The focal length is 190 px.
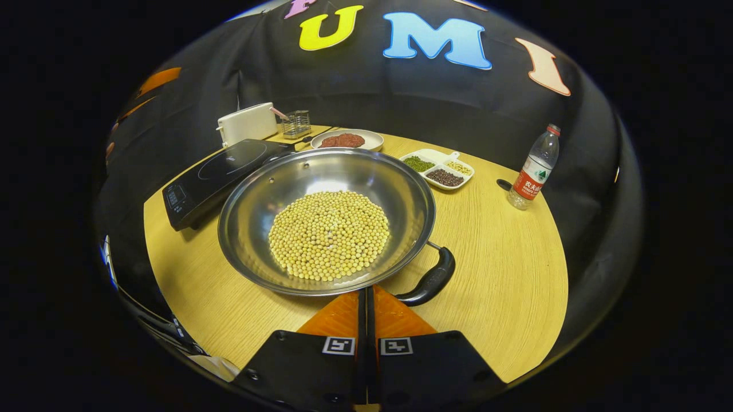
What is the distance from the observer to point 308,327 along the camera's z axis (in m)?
0.082

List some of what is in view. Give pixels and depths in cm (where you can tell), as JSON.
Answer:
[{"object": "black induction cooktop", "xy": [220, 171], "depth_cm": 30.2}, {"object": "white toaster", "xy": [247, 123], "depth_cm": 46.7}, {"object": "water bottle", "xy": [532, 169]}, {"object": "wire holder", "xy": [296, 123]}, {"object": "steel pot", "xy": [326, 220], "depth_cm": 25.0}]

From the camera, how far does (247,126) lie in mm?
472

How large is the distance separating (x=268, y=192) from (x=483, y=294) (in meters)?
0.345

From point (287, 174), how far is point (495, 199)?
41.6cm

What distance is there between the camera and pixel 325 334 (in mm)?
76

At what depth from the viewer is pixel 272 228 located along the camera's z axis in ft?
0.775

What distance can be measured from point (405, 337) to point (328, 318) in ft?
0.164

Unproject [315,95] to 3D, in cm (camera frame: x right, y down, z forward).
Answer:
(-21.7, -54.5, 60.4)

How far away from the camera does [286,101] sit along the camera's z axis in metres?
0.672

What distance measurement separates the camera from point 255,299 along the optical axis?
0.167 meters

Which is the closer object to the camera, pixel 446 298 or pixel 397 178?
pixel 446 298

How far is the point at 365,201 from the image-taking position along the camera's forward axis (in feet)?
0.910

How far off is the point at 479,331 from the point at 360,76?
79.9cm

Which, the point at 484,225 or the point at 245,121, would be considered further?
the point at 245,121

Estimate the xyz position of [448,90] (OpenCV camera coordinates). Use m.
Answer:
(0.251, -0.422, 0.415)

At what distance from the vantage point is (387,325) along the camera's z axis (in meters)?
0.086
